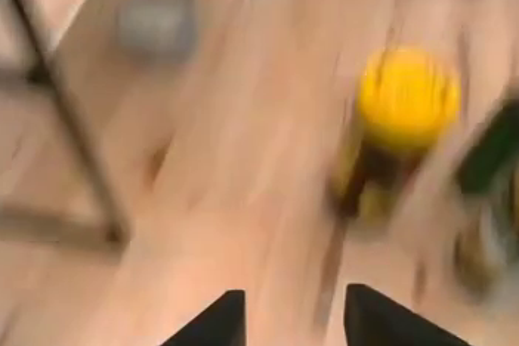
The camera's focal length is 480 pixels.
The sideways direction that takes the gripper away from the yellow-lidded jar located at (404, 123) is left.
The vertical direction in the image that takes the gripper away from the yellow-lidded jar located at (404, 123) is down.
